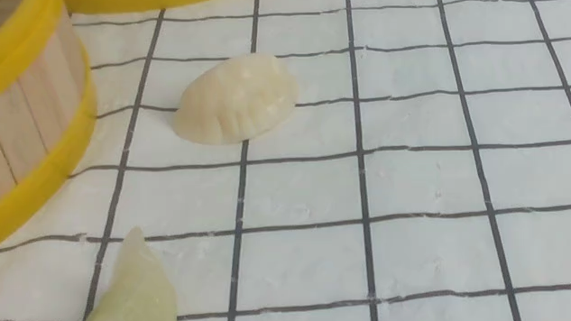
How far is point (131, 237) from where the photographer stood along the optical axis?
304 millimetres

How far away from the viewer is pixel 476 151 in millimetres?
330

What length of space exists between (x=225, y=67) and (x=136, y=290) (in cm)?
11.8

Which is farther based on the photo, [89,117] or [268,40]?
[268,40]

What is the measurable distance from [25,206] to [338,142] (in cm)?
12.3

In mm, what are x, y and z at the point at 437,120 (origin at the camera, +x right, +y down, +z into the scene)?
(65, -18, 348)

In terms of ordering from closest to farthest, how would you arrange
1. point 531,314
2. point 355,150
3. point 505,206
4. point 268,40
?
point 531,314 < point 505,206 < point 355,150 < point 268,40

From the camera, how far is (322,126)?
35.4 centimetres

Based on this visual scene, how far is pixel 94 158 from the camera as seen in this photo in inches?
13.91

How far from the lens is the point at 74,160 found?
1.148 feet

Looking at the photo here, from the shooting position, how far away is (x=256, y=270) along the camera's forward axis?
0.293 meters

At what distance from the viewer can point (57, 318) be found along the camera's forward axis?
0.287 meters

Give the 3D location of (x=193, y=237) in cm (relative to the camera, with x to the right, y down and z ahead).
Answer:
(-3.4, 2.9, 31.0)

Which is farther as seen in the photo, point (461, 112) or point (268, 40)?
point (268, 40)

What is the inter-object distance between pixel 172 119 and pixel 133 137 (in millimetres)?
19

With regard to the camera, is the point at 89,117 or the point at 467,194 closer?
the point at 467,194

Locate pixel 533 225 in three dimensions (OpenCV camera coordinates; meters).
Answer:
(0.091, 0.024, 0.292)

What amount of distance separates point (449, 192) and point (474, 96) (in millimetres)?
65

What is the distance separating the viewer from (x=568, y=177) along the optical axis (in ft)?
1.018

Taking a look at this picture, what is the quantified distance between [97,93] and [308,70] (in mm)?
95

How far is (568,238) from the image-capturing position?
28.5 cm

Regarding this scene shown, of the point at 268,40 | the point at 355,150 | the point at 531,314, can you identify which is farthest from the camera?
the point at 268,40

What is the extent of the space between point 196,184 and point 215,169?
1.1 cm
